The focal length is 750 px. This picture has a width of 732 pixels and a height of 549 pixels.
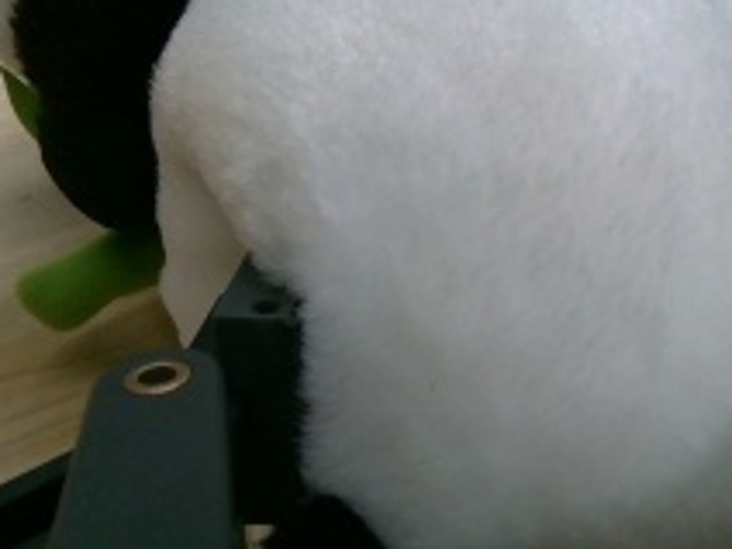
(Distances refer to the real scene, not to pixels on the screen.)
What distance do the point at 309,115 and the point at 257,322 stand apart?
0.022 meters

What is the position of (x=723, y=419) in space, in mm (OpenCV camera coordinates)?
(35, 14, 72)

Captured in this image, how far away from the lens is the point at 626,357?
72 millimetres

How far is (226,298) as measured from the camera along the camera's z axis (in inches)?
3.22

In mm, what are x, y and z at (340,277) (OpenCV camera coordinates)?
(-2, 0, 79)

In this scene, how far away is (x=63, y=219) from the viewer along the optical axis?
0.222 metres

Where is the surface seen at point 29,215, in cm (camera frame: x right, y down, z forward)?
(-9.4, -1.7, 22.0)

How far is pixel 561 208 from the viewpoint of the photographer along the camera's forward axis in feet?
0.240

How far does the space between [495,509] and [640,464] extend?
1.5 cm

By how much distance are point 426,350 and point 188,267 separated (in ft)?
0.132

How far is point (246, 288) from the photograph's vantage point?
83 mm

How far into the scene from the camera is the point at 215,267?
98 millimetres

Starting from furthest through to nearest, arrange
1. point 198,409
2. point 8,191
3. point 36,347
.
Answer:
point 8,191 > point 36,347 > point 198,409

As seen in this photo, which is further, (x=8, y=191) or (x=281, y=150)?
(x=8, y=191)

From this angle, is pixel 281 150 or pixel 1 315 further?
pixel 1 315

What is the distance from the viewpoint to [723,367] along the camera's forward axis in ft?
0.235

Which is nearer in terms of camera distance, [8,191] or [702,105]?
[702,105]

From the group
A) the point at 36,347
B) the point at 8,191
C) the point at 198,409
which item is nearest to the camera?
the point at 198,409

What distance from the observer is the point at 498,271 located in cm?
7.4

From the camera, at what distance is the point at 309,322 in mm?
81

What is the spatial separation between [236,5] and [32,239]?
15.4cm
